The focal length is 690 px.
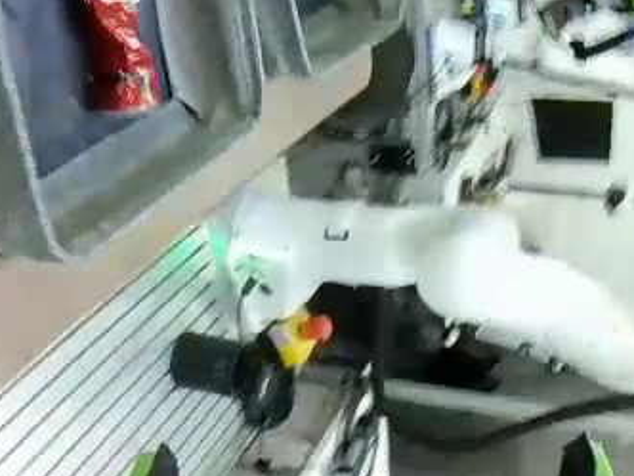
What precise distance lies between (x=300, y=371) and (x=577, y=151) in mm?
2049

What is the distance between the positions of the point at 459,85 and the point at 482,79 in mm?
283

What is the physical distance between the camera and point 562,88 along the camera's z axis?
8.751ft

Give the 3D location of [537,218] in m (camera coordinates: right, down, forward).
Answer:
(1.257, -0.119, 3.827)

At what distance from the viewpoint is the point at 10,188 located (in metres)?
0.38

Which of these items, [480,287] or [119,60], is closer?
[119,60]

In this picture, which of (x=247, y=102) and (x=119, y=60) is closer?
(x=119, y=60)

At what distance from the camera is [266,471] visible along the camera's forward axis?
108.3 cm

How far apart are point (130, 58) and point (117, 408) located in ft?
1.55

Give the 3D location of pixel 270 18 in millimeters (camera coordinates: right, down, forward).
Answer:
(-46, -215, 656)

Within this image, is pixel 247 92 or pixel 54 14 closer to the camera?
pixel 54 14

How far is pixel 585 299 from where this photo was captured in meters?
0.81

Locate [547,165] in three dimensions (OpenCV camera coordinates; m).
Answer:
(1.110, -0.360, 3.223)

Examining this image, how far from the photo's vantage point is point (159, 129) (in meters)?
0.59

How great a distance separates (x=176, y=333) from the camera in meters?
0.90

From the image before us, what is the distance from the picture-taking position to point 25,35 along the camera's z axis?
43.9 centimetres

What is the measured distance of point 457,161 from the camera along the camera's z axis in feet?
7.02

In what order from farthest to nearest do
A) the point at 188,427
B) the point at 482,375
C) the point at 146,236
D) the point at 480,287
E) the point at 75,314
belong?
the point at 482,375, the point at 188,427, the point at 480,287, the point at 146,236, the point at 75,314

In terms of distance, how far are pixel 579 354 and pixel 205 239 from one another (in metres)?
0.52

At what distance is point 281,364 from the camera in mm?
1117

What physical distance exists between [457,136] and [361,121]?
27.81 inches

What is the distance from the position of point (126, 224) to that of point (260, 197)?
55.2 cm

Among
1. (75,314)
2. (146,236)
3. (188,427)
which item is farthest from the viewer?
(188,427)
